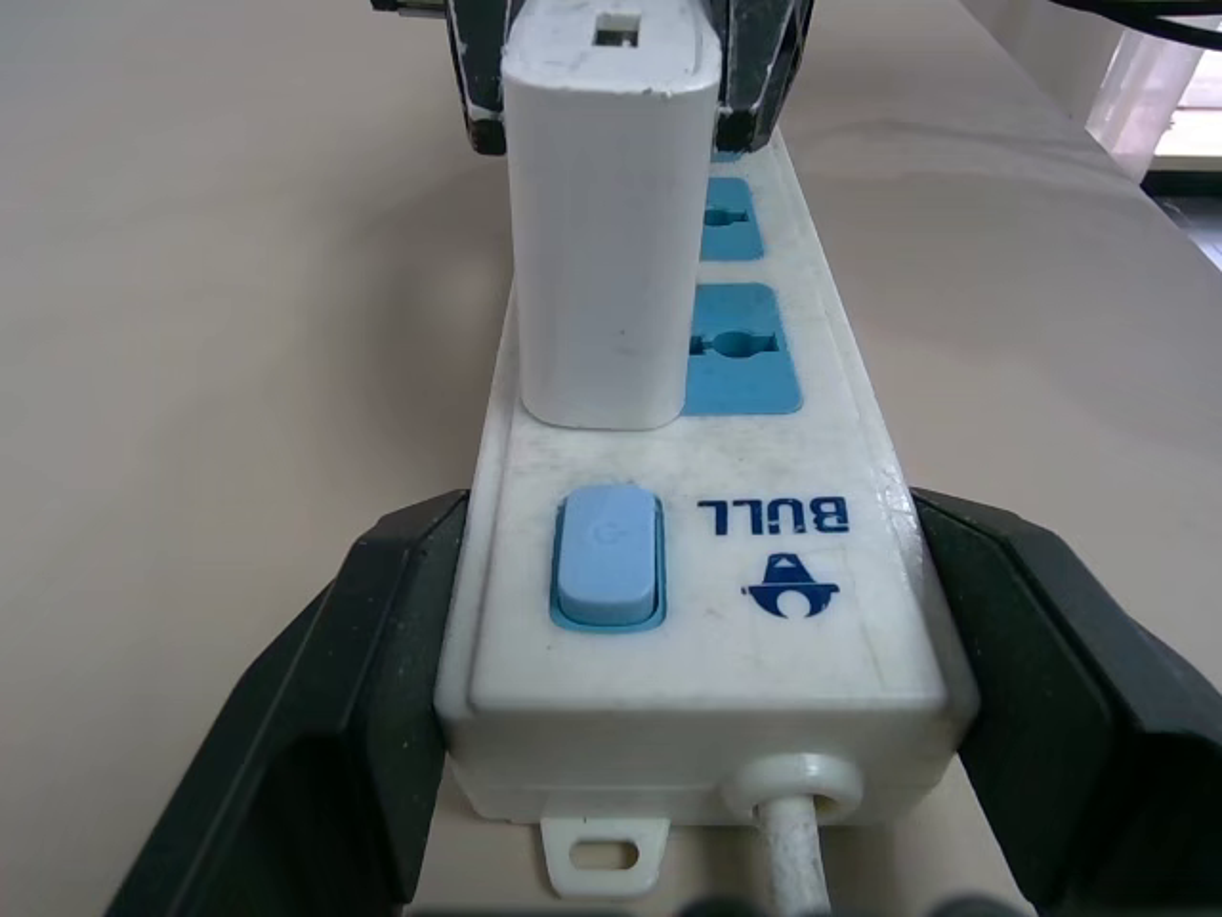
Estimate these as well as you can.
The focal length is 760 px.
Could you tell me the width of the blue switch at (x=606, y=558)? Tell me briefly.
Around 0.5 inches across.

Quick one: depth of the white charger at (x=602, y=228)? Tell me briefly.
Approximately 3.3 inches.

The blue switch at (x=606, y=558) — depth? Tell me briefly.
3.3 inches, roughly.

